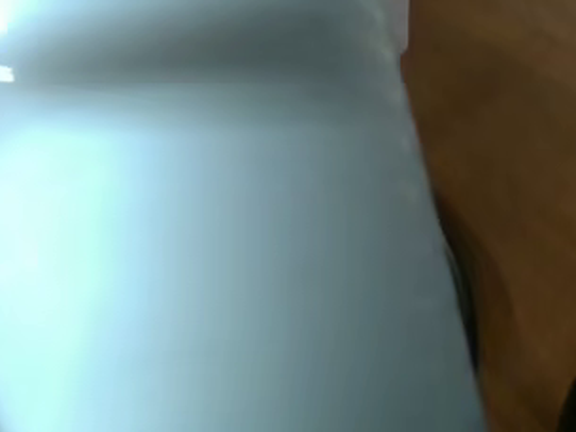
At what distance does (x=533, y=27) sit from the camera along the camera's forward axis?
582 millimetres

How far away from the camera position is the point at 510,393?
1.290 feet

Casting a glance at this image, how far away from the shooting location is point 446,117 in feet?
1.758

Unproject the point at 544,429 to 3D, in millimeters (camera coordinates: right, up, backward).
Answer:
(154, -127, -377)

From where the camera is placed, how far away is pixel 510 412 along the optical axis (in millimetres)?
387

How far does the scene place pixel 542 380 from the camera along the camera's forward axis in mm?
394

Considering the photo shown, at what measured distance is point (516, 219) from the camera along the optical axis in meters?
0.465

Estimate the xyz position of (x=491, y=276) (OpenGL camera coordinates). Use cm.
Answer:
(14.4, -4.2, -44.2)

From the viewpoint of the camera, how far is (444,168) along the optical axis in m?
0.505

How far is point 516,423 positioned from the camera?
0.383 m

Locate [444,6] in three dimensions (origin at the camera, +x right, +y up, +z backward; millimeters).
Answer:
(161, 216, -624)

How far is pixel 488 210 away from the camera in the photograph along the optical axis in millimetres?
474
